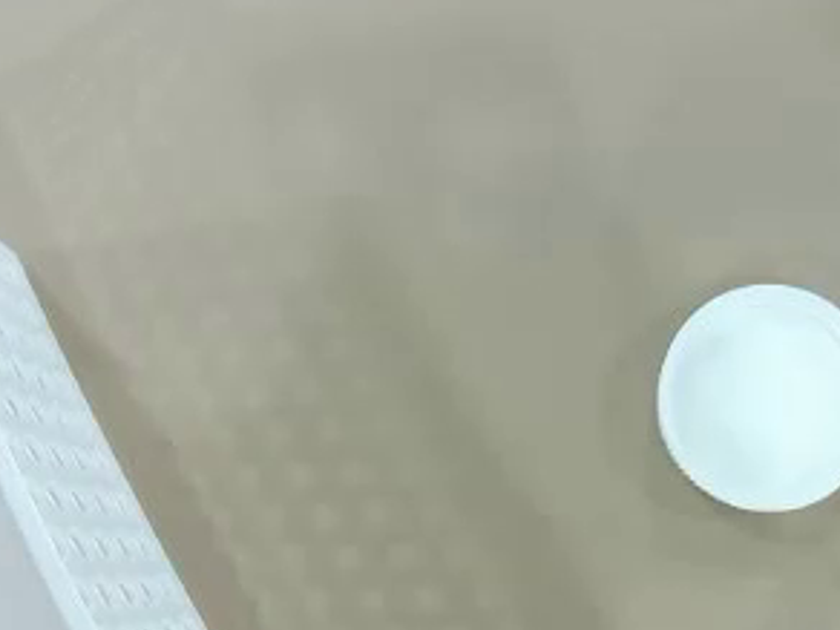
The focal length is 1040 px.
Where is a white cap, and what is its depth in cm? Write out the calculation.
Location: (772, 389)
Opposite edges: (768, 286), (768, 510)
Apparent size = 510 - 286 = 224 px
Actual size ~ 5.3 cm
Distance from the camera = focal length * actual size / apparent size = 1040 * 5.3 / 224 = 24.6 cm
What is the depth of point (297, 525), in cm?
25.6
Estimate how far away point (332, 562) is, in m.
0.254
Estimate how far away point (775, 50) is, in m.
0.259
